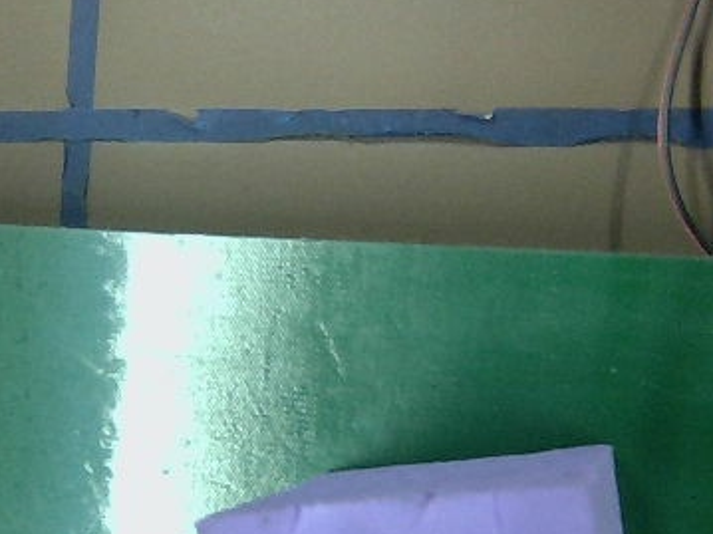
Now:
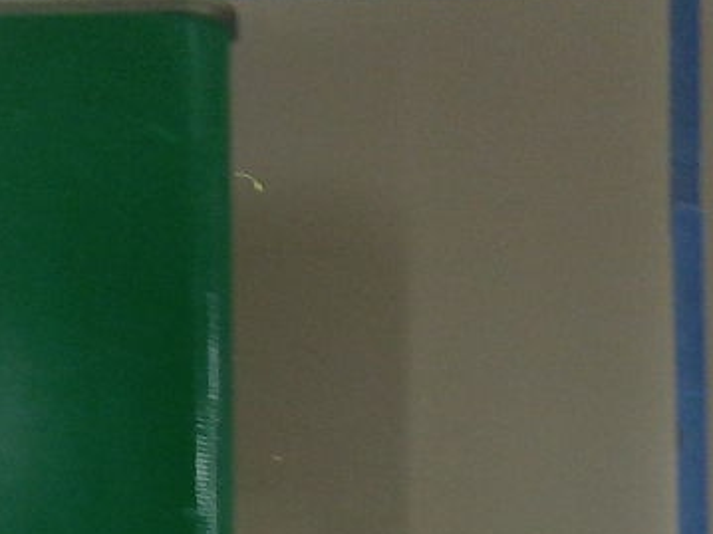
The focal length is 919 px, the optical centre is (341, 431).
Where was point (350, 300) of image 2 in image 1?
out of view
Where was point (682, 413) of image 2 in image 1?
out of view
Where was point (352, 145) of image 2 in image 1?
out of view
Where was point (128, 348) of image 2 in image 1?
out of view
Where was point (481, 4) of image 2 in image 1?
out of view
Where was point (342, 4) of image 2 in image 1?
out of view
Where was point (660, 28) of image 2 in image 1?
out of view
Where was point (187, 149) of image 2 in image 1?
out of view
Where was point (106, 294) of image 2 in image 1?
out of view
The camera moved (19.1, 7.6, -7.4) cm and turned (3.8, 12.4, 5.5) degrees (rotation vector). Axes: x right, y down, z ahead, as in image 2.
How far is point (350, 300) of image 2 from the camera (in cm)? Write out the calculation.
In image 1: out of view, so can't triangulate
Estimated depth ≈ 32.1 cm
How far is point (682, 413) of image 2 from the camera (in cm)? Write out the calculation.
In image 1: out of view, so can't triangulate
Estimated depth ≈ 31.2 cm
